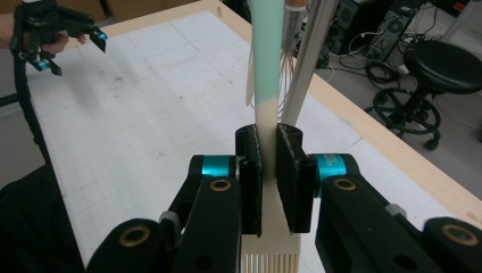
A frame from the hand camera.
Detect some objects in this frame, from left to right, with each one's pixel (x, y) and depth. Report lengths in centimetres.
1. black computer tower: [397, 19]; 148.9 cm
2. black round stool: [438, 67]; 98.8 cm

